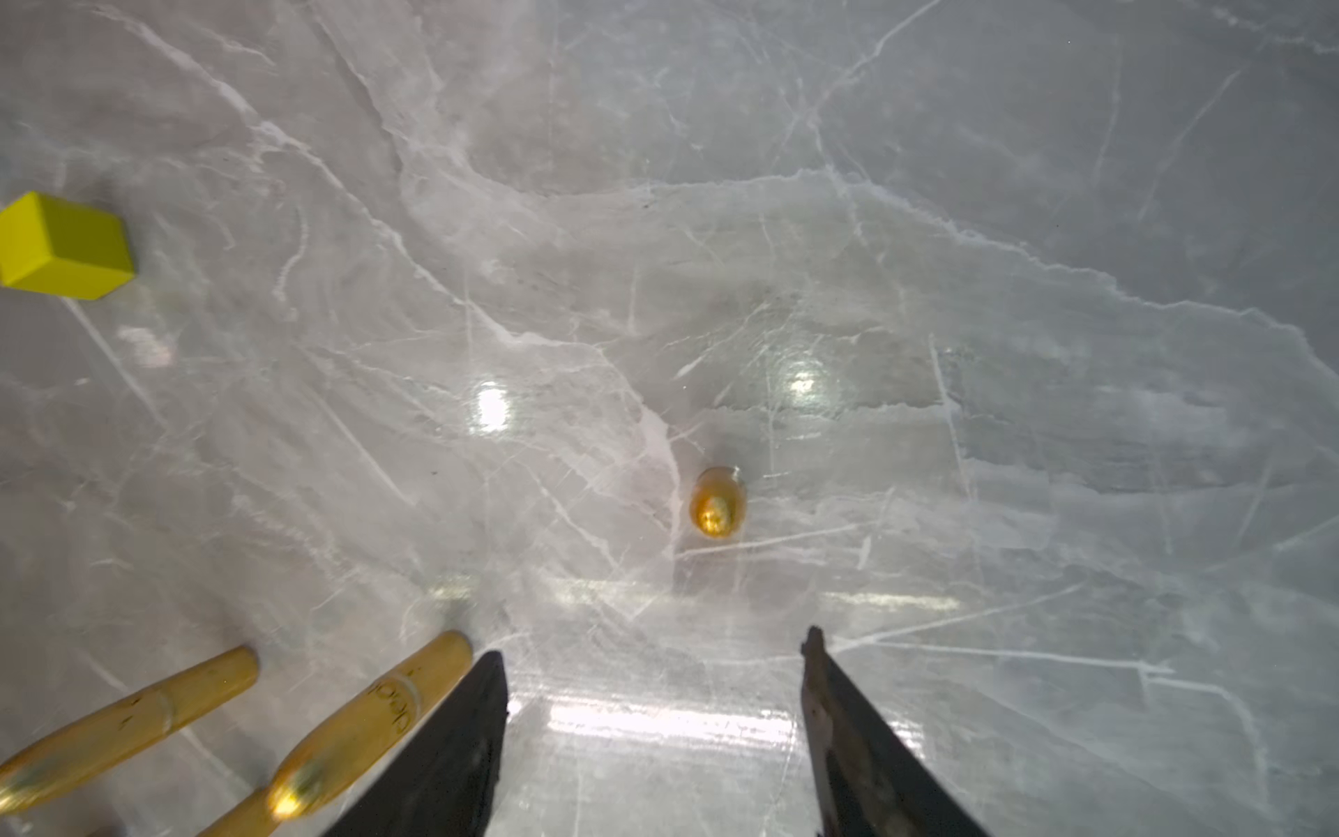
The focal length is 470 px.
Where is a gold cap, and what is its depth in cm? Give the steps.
Location: (716, 503)
Edges: (689, 502), (746, 502)
Apparent size = 746 - 689 = 57 px
Actual size: about 1.7 cm
Distance from the camera = focal length * actual size / apparent size = 470 * 1.7 / 57 = 14.0 cm
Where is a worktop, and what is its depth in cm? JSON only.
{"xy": [942, 217], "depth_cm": 15.9}
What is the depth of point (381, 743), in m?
0.145
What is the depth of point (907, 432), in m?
0.160
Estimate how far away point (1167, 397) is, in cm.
14.6
